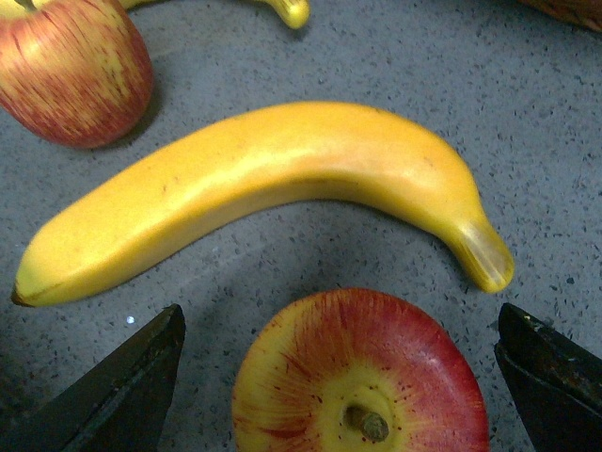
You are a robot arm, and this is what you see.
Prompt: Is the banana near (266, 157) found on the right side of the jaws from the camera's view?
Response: No

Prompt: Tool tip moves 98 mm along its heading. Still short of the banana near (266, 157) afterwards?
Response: No

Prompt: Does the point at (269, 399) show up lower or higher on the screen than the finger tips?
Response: Lower

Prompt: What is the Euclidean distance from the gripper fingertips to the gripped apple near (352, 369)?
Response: 2.1 cm

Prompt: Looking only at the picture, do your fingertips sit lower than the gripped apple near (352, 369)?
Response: No

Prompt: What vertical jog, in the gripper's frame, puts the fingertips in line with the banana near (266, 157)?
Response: 2.3 cm up

